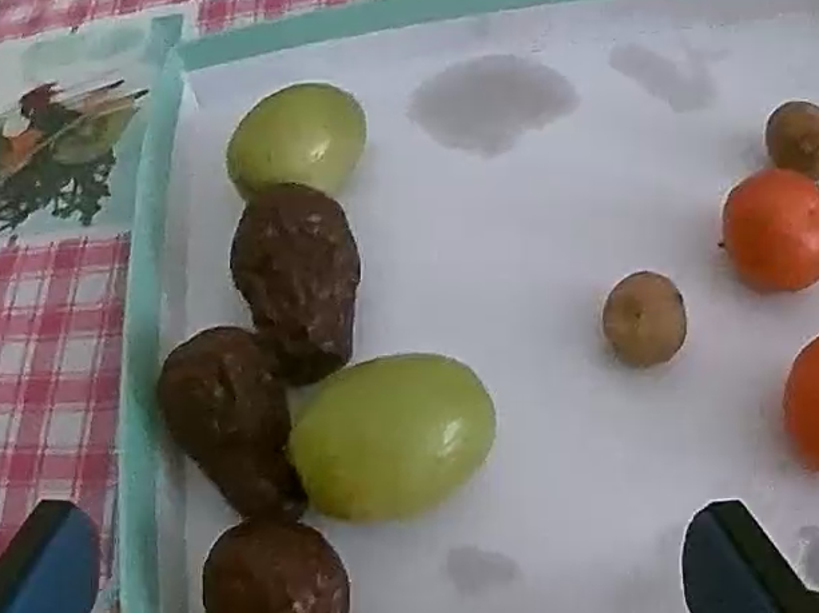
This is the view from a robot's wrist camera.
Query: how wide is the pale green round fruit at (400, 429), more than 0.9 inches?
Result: yes
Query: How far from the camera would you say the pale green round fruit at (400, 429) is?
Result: 18.9 centimetres
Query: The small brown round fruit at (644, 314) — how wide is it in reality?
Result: 2.3 centimetres
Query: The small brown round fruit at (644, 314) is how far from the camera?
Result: 21.0 centimetres
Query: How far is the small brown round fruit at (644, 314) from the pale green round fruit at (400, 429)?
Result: 7.3 centimetres
